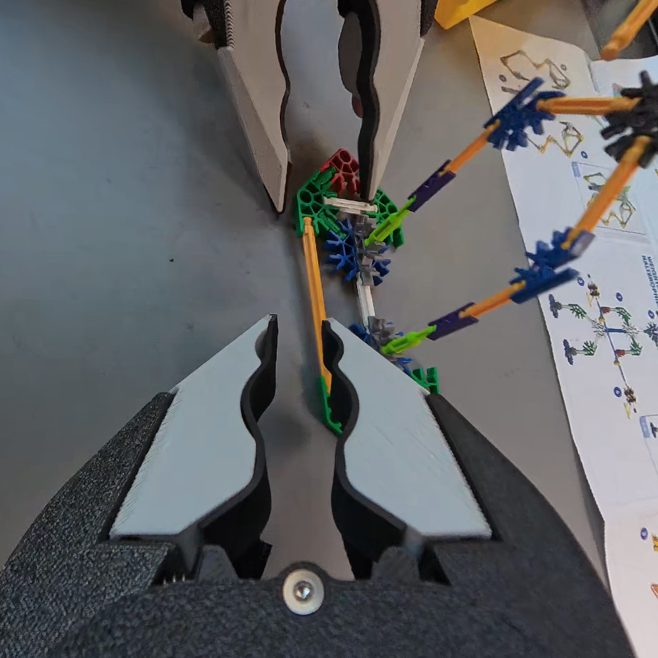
<question>How far off is the spot at (56, 362) from whoever took this picture?
a: 61 millimetres
b: 129 millimetres</question>
<answer>b: 129 millimetres</answer>
<question>How far off is the spot at (189, 403) from whoever took this picture?
a: 89 millimetres
b: 52 millimetres
c: 31 millimetres</question>
<answer>a: 89 millimetres</answer>
<question>How far off is the spot at (564, 166) from whoever took this picture?
a: 504 millimetres
b: 304 millimetres</question>
<answer>b: 304 millimetres</answer>
<question>How far off is the spot at (94, 42) from whoever took this picture?
a: 181 millimetres
b: 279 millimetres</question>
<answer>a: 181 millimetres</answer>
<question>How far off is the spot at (346, 154) from whoever took this picture?
a: 142 millimetres
b: 424 millimetres
c: 205 millimetres
d: 295 millimetres</question>
<answer>c: 205 millimetres</answer>
<question>How far off is the spot at (452, 445) from whoever took this picture?
a: 81 millimetres
b: 594 millimetres
c: 306 millimetres
d: 158 millimetres</question>
<answer>a: 81 millimetres</answer>
<question>In the actual world, the spot at (189, 403) is how far from the spot at (346, 154)?
a: 78 millimetres
b: 167 millimetres</question>
<answer>b: 167 millimetres</answer>
<question>The spot at (452, 445) is how far from the spot at (56, 362)?
a: 140 millimetres
b: 296 millimetres</question>
<answer>a: 140 millimetres</answer>
